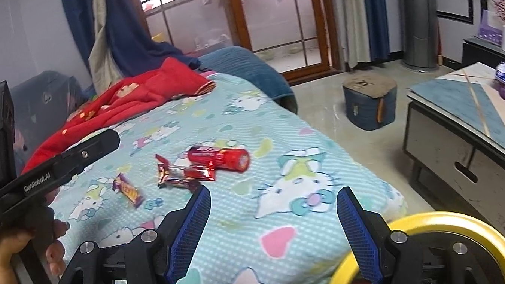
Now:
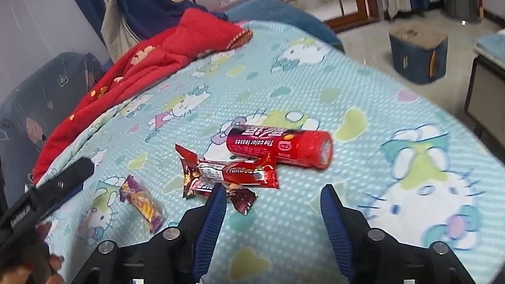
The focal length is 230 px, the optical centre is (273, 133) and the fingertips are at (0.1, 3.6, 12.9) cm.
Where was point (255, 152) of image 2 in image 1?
[203, 160]
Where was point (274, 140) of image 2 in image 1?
[214, 153]
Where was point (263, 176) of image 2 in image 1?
[206, 173]
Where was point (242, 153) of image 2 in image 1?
[196, 161]
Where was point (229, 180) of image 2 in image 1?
[187, 175]
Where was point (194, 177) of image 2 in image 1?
[166, 174]
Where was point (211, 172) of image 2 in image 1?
[176, 171]
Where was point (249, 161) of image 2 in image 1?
[199, 166]
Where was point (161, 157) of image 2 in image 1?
[142, 165]
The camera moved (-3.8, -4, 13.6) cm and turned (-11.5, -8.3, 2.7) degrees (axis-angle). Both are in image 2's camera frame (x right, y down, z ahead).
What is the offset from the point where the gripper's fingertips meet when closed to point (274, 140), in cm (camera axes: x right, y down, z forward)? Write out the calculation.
Same point in image 1: (214, 153)
Lens distortion: small
Without the rotation = (214, 153) rotated by (11.5, 8.3, -2.7) degrees = (248, 109)
Disparity in y = 109 - 140 = -31 px
Pixels from centre = 109 - 133 = -24 px
Depth = (focal length × move down - pixels from centre × move ahead) / disparity = (230 × (-4) - (-24) × 13.6) / (-31) = (-920 - (-326.4)) / (-31) = -593.6 / (-31) = 19.1 cm
Right of the camera = (x - centre x) × depth / focal length = (274 - 273) × 19.1 / 230 = 0.1 cm
Down from the camera = (y - centre y) × depth / focal length = (140 - 133) × 19.1 / 230 = 0.6 cm
From the fingertips = (right, down, depth) - fingertips = (0.1, 0.6, 19.1) - (0.1, 3.6, 12.9) = (0.0, -3.0, 6.2) cm
Between the fingers? no
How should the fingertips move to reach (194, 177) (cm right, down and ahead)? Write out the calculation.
Same point in image 1: (166, 174)
Lens distortion: too large to triangulate
Depth by eye ≈ 20.8 cm
Right of the camera ≈ -7.5 cm
Down from the camera ≈ 4.2 cm
From the fingertips = (right, down, depth) - fingertips = (-7.5, 4.2, 20.8) - (0.1, 3.6, 12.9) = (-7.6, 0.6, 7.9) cm
Between the fingers? no
